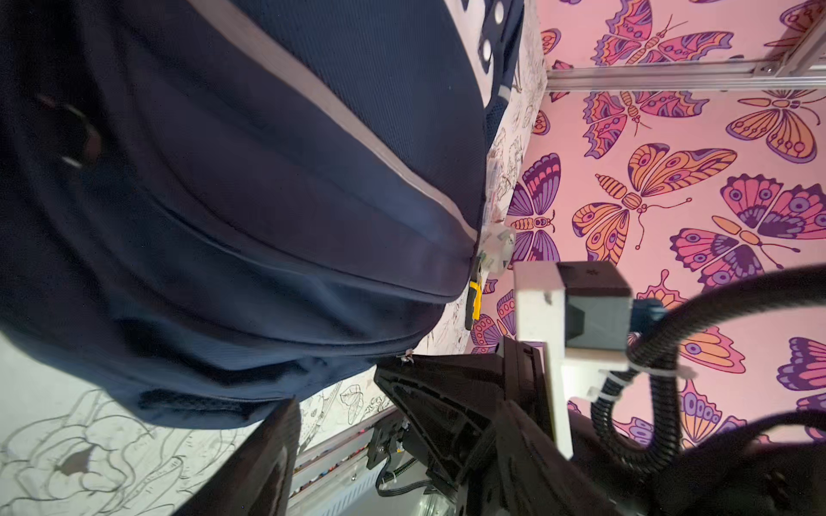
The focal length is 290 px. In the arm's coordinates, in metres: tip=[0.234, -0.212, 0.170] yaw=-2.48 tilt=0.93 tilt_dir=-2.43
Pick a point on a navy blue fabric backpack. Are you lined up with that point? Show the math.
Navy blue fabric backpack: pixel (340, 136)
Where the gripper would land if lowered vertically: (282, 339)
Offset right in the picture: about 0.036 m
Offset up in the picture: about 0.077 m
Picture right, in the arm's axes = (cos(yaw), sin(yaw)) = (cos(-2.48), sin(-2.48)) = (-0.789, -0.614)
Picture up, in the arm's axes = (-sin(yaw), cos(yaw)) = (0.614, -0.789)
Move = offset right * picture right + offset up * picture up = 0.036 * (-0.789, -0.614) + 0.077 * (0.614, -0.789) = (0.019, -0.083) m
Target = tip + move = (0.234, -0.212) + (0.019, -0.083) = (0.253, -0.295) m
Distance to move = sqrt(0.019^2 + (-0.083)^2) = 0.085 m
Lined up (within 0.02 m)? 0.085 >= 0.02, so no
